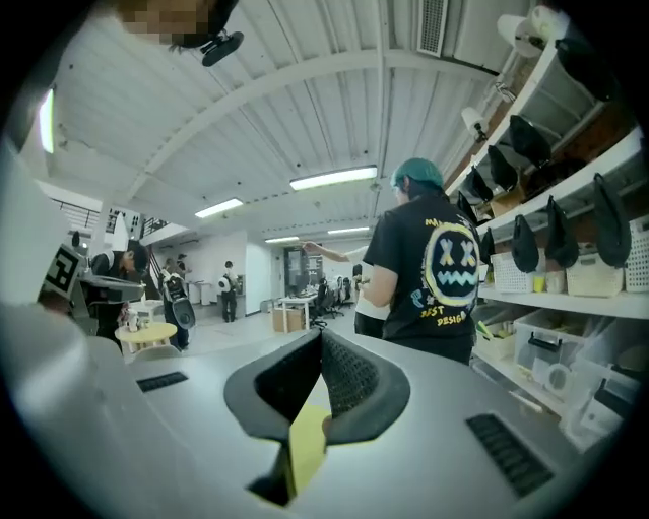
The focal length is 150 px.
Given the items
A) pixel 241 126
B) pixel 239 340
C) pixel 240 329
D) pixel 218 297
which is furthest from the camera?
pixel 218 297

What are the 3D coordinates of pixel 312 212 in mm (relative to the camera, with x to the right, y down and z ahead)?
(-317, -1215, 3873)

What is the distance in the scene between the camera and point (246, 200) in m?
2.952

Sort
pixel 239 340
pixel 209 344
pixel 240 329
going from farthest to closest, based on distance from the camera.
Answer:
pixel 240 329 → pixel 239 340 → pixel 209 344

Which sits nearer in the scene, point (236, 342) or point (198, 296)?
point (236, 342)

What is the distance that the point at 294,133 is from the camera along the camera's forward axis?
1.506m

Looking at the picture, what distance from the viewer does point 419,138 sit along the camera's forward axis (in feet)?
4.890

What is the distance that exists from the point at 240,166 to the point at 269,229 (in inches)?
120.83

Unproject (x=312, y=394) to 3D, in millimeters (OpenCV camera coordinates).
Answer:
(-118, 1335, 1229)

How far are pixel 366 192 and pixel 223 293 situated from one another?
4211 millimetres

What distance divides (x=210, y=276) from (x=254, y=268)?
1.552 meters

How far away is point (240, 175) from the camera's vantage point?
212.6 cm

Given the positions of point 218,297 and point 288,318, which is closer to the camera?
point 288,318

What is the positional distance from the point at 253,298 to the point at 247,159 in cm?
397.6

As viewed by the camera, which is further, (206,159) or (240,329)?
(240,329)

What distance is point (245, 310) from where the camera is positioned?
418.0cm

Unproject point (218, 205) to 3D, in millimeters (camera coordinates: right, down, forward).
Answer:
(-1825, -927, 2259)

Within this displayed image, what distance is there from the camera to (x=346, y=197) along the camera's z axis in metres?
3.140

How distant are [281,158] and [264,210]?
1852mm

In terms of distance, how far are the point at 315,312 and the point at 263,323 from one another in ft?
5.045

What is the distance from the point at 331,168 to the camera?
7.162 feet

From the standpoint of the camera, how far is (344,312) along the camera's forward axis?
15.242ft

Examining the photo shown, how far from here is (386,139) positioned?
1.598 metres
